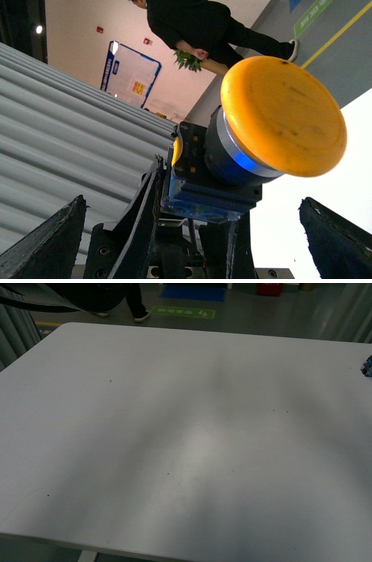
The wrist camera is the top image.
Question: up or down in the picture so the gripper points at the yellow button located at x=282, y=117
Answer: Up.

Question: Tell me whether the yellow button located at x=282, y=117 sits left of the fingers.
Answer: No.

